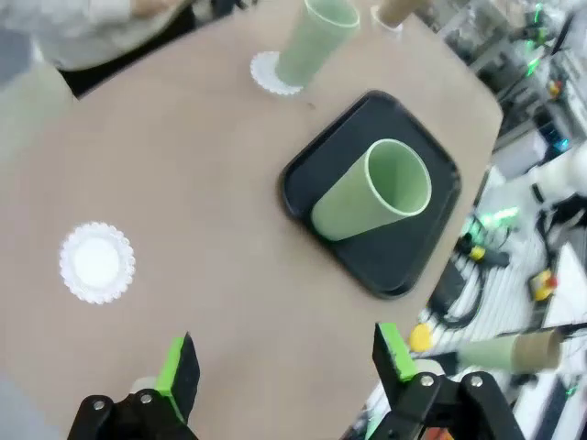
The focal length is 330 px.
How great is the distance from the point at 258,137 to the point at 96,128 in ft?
0.78

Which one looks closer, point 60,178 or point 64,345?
point 64,345

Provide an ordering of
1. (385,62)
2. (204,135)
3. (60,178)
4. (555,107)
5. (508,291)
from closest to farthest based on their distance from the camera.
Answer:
1. (60,178)
2. (204,135)
3. (385,62)
4. (508,291)
5. (555,107)

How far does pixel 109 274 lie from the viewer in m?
0.35

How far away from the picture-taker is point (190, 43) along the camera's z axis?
1.627ft

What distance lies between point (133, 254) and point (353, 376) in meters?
0.33

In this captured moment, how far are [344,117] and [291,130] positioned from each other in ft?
0.35

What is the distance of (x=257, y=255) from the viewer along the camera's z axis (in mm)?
430

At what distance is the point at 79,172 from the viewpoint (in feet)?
1.21

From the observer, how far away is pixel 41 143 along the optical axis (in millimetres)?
355

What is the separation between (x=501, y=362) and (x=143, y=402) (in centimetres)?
70.3

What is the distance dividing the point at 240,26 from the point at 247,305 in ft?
1.66

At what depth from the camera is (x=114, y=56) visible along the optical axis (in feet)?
1.57

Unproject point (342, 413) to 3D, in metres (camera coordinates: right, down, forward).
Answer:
(0.075, 0.254, 0.401)

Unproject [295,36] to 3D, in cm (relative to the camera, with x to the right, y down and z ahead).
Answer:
(1.2, -28.7, 44.3)

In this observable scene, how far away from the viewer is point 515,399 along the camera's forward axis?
0.62 meters

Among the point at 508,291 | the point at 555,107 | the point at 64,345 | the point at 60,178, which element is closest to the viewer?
the point at 64,345

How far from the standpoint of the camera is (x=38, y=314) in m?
0.30

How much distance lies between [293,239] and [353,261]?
9.5 cm

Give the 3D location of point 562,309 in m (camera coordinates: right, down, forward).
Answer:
(0.844, 0.251, 0.748)

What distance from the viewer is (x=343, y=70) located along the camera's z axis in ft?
2.02

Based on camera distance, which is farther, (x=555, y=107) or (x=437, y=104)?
(x=555, y=107)

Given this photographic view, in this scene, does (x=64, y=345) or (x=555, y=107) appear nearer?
(x=64, y=345)
